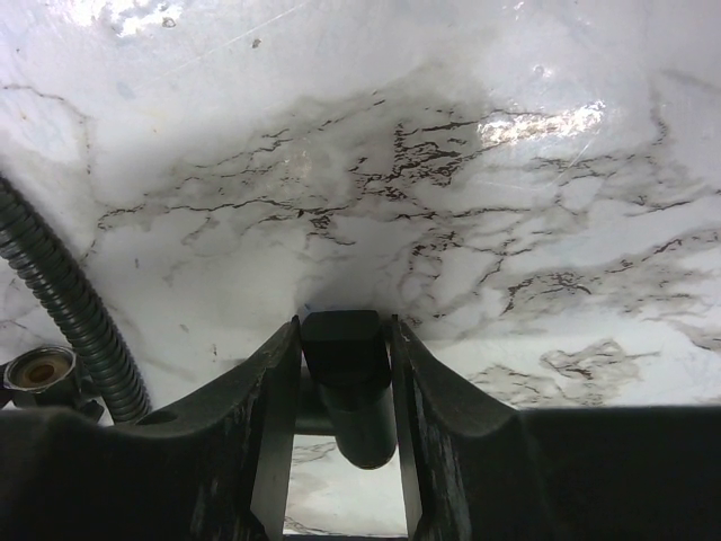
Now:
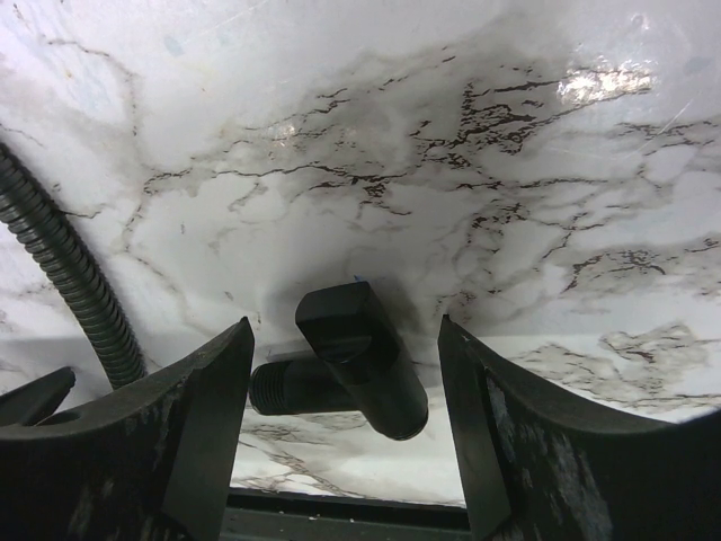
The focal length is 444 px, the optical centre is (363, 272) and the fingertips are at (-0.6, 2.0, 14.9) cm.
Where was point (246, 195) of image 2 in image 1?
[198, 229]
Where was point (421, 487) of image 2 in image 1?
[386, 520]
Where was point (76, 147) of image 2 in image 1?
[31, 185]
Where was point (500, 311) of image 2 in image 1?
[446, 335]
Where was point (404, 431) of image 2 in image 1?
[376, 460]
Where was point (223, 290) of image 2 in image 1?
[178, 323]
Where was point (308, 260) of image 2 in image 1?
[260, 291]
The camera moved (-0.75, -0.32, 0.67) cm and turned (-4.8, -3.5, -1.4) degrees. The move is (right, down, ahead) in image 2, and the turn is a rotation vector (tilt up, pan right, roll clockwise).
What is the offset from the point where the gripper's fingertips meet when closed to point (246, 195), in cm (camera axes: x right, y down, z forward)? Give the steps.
Same point in image 1: (198, 229)
Lens distortion: small
Corrected for the turn = (198, 229) rotated by (4.8, 3.5, 1.4) degrees = (228, 189)
Shift in x = 228 − 246 = -18 px
Pixels from centre = 228 − 363 = -135 px
Depth = (focal length × move right − pixels from centre × move ahead) ÷ shift = (444 × (-0.75) − (-135) × 0.67) ÷ (-18) = (-333 − (-90.45)) ÷ (-18) = -242.55 ÷ (-18) = 13.5 cm
Right of the camera = (x − centre x) × depth ÷ focal length = (246 − 363) × 13.5 ÷ 444 = -3.6 cm
Down from the camera = (y − centre y) × depth ÷ focal length = (195 − 272) × 13.5 ÷ 444 = -2.3 cm
Offset = (right, down, depth) − fingertips = (-3.6, -2.3, 13.5) − (-0.6, 2.0, 14.9) = (-3.0, -4.3, -1.4) cm
Between the fingers? no
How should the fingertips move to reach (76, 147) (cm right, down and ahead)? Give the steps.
Same point in image 1: (31, 185)
Lens distortion: small
Corrected for the turn = (31, 185) rotated by (4.8, 3.5, 1.4) degrees = (68, 143)
Shift in x = 68 − 76 = -8 px, too small to triangulate
Estimated depth ≈ 13.0 cm
Right of the camera = (x − centre x) × depth ÷ focal length = (76 − 363) × 13.0 ÷ 444 = -8.4 cm
Down from the camera = (y − centre y) × depth ÷ focal length = (147 − 272) × 13.0 ÷ 444 = -3.7 cm
Offset = (right, down, depth) − fingertips = (-8.4, -3.7, 13.0) − (-0.6, 2.0, 14.9) = (-7.8, -5.7, -1.9) cm
Between the fingers? no
